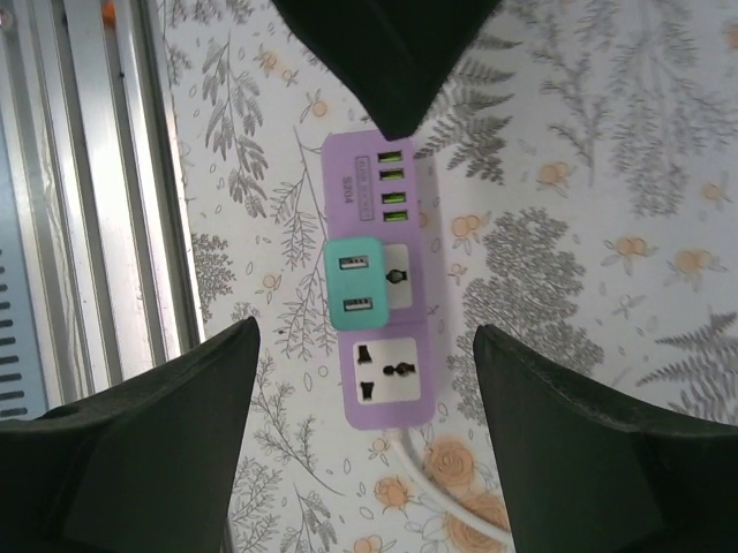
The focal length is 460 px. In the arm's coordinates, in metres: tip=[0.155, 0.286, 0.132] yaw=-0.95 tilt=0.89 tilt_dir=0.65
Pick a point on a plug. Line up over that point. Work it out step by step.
Plug: pixel (354, 280)
Going straight down, the gripper lands at: (371, 321)
Offset right in the image: about -0.007 m
Offset up in the image: about 0.017 m
Image right, in the arm's axes = (cos(yaw), sin(yaw)) = (cos(-0.95), sin(-0.95)) = (0.582, -0.813)
Image up, in the arm's axes = (-sin(yaw), cos(yaw)) = (0.813, 0.582)
Move = offset right * image right + offset up * image up = -0.007 * (0.582, -0.813) + 0.017 * (0.813, 0.582) = (0.010, 0.016) m
Target = tip + move = (0.155, 0.286) + (0.010, 0.016) = (0.165, 0.302) m
Length of the move = sqrt(0.010^2 + 0.016^2) = 0.019 m
Lined up to begin with (within 0.02 m)? 0.019 < 0.02, so yes
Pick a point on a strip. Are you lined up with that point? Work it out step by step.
Strip: pixel (386, 392)
Going straight down, the gripper lands at: (371, 321)
Offset right in the image: about 0.007 m
Offset up in the image: about -0.042 m
Image right, in the arm's axes = (cos(yaw), sin(yaw)) = (cos(-0.95), sin(-0.95)) = (0.582, -0.813)
Image up, in the arm's axes = (-sin(yaw), cos(yaw)) = (0.813, 0.582)
Move = offset right * image right + offset up * image up = 0.007 * (0.582, -0.813) + (-0.042) * (0.813, 0.582) = (-0.030, -0.030) m
Target = tip + move = (0.155, 0.286) + (-0.030, -0.030) = (0.125, 0.256) m
Length of the move = sqrt((-0.030)^2 + (-0.030)^2) = 0.042 m
Lined up (within 0.02 m)? 0.042 >= 0.02, so no
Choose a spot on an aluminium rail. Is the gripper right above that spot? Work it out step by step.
Aluminium rail: pixel (92, 173)
Going straight down, the gripper lands at: (371, 321)
Offset right in the image: about -0.175 m
Offset up in the image: about 0.082 m
Image right, in the arm's axes = (cos(yaw), sin(yaw)) = (cos(-0.95), sin(-0.95)) = (0.582, -0.813)
Image up, in the arm's axes = (-sin(yaw), cos(yaw)) = (0.813, 0.582)
Move = offset right * image right + offset up * image up = -0.175 * (0.582, -0.813) + 0.082 * (0.813, 0.582) = (-0.035, 0.190) m
Target = tip + move = (0.155, 0.286) + (-0.035, 0.190) = (0.120, 0.476) m
Length of the move = sqrt((-0.035)^2 + 0.190^2) = 0.193 m
Lined up (within 0.02 m)? 0.193 >= 0.02, so no
